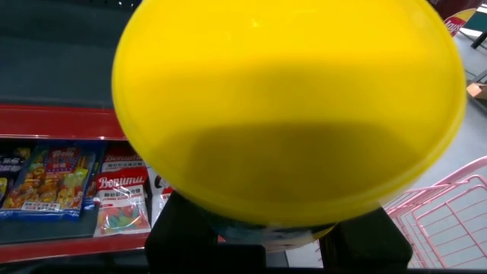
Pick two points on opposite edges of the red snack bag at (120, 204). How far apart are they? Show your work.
Real span ≈ 16.2 cm
Opposite edges: (118, 170), (122, 233)
Span in pixels = √((122 - 118)² + (233 - 170)²) = 63 px
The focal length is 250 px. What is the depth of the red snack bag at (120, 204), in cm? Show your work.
Depth = focal length × real span / span in pixels = 250 × 16.2 / 63 = 64.3 cm
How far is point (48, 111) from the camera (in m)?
0.286
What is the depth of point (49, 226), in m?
0.582
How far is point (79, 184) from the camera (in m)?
0.638
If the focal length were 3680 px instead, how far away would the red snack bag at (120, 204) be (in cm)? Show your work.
Depth = focal length × real span / span in pixels = 3680 × 16.2 / 63 = 946.3 cm
